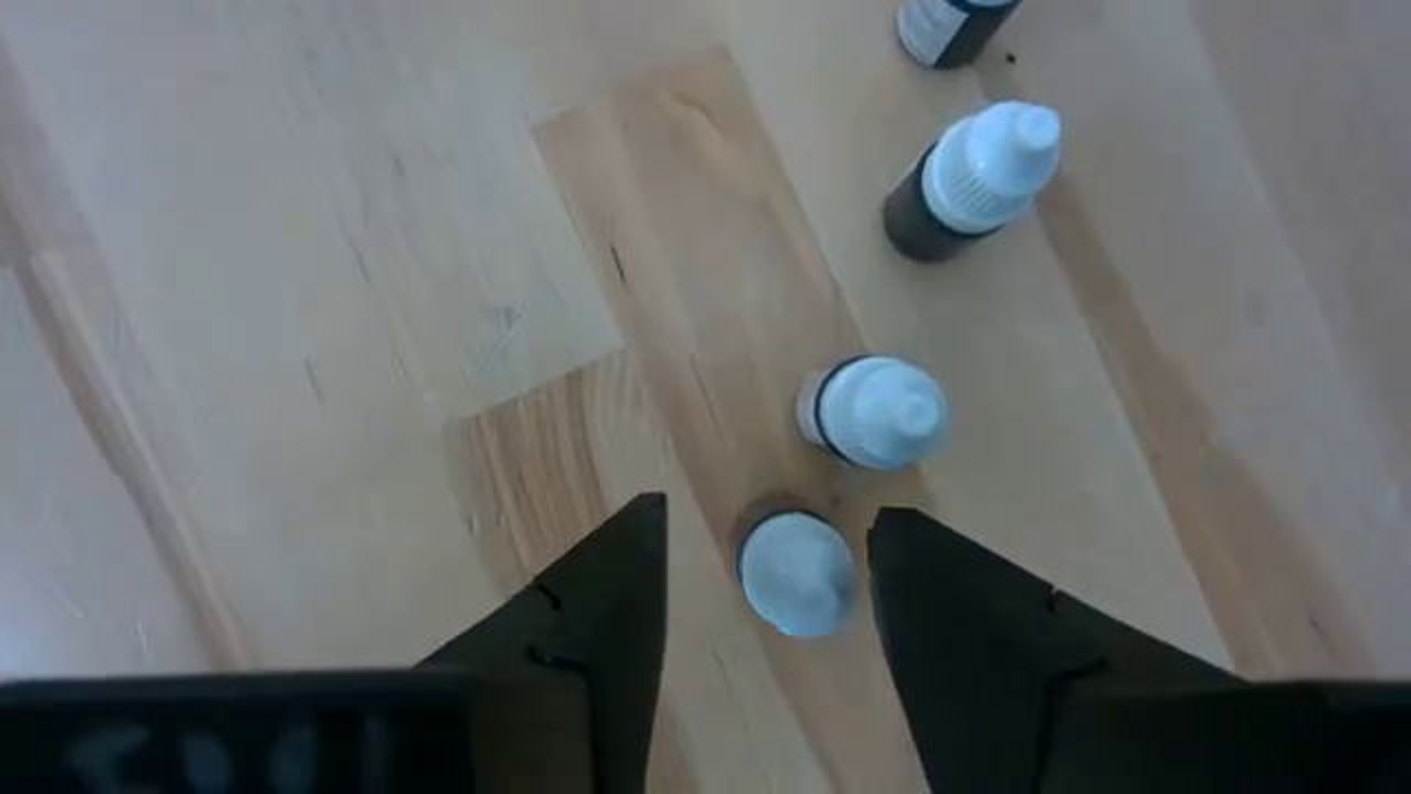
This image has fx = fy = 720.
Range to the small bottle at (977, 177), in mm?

It's about 106 mm away.

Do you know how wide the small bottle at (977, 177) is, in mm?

Around 17 mm across.

